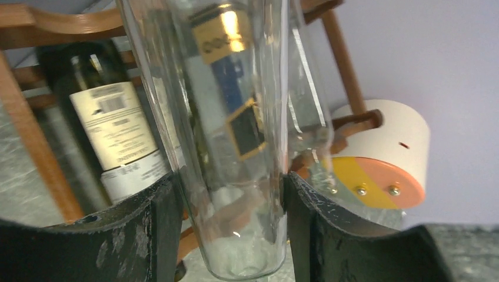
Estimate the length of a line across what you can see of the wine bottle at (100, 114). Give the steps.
True span ≈ 6.9 cm
Endpoints: (71, 127), (138, 98)
Span in pixels = √((138 − 71)² + (127 − 98)²) = 73 px
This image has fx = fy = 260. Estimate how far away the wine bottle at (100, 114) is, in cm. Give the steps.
Depth = focal length × true span / span in pixels = 260 × 6.9 / 73 = 24.6 cm
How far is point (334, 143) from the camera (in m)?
0.365
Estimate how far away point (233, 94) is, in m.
0.113
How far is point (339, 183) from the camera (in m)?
0.616
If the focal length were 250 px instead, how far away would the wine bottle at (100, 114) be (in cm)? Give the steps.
Depth = focal length × true span / span in pixels = 250 × 6.9 / 73 = 23.6 cm
